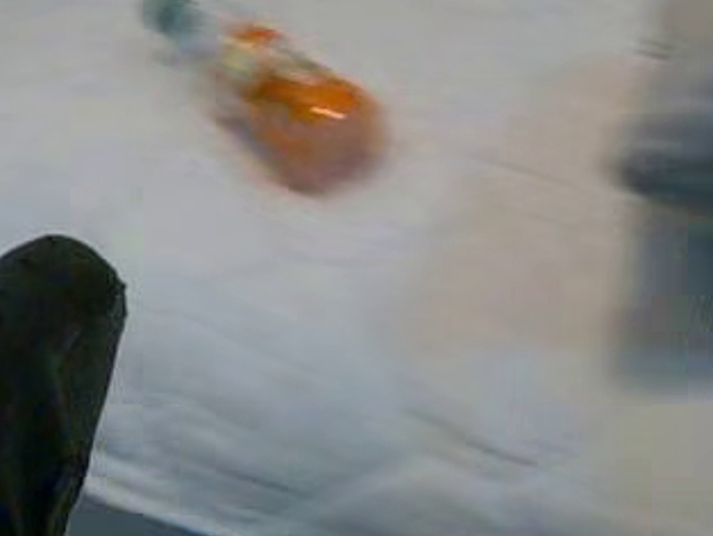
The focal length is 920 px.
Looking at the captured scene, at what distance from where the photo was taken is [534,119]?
1.605 ft

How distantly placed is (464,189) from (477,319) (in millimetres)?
83

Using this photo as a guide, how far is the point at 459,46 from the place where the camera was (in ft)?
1.816

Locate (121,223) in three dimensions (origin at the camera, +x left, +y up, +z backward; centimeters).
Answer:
(11.4, 2.2, -45.3)

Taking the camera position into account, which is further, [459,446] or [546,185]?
[546,185]

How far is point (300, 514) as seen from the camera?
1.236ft

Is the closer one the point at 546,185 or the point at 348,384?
the point at 348,384

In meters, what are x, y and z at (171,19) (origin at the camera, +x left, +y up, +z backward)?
(0.108, 0.145, -0.537)

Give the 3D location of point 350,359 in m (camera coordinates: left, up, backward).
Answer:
(0.002, -0.038, -0.386)

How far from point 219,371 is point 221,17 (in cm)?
29.9

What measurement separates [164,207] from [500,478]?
0.210m

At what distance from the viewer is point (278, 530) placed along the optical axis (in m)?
0.382

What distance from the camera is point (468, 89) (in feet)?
1.694

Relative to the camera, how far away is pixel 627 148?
0.303m

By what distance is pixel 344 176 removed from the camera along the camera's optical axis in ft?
1.517

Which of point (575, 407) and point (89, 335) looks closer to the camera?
point (89, 335)

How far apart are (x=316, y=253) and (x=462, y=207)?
0.073 meters

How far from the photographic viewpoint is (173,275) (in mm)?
426

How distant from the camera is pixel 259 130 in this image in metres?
0.464

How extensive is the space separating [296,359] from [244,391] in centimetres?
2.5

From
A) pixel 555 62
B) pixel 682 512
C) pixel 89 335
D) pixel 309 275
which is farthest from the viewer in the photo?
pixel 555 62

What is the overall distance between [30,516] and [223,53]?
427mm

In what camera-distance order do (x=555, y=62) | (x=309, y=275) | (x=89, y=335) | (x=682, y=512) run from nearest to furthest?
(x=89, y=335)
(x=682, y=512)
(x=309, y=275)
(x=555, y=62)
